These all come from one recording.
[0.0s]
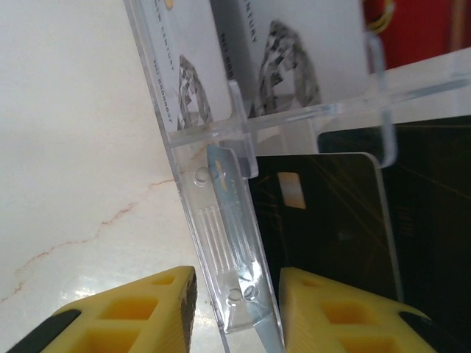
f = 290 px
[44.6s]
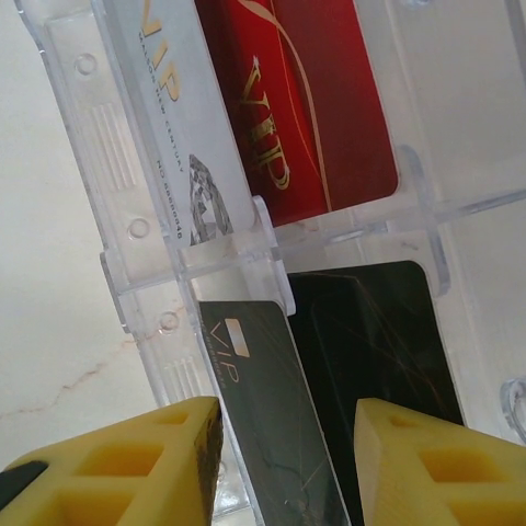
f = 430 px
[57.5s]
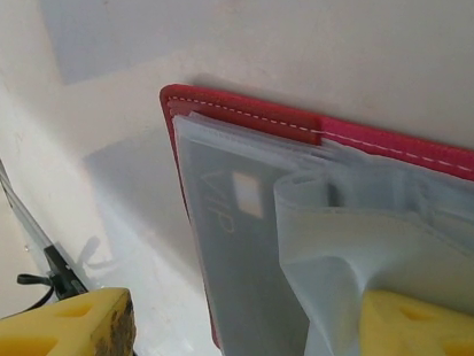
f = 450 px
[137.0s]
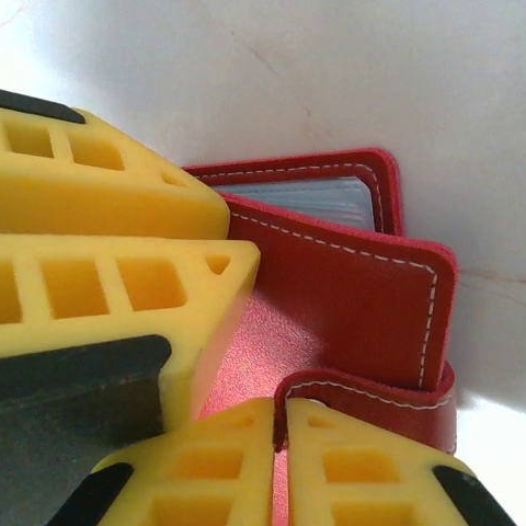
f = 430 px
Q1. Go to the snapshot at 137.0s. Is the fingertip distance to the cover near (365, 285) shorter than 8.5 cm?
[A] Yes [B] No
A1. A

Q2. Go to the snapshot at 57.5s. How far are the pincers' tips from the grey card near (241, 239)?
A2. 2.4 cm

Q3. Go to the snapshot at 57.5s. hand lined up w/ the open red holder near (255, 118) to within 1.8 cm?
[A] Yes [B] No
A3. B

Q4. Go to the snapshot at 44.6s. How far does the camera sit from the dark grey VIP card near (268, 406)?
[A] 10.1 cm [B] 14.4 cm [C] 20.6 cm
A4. A

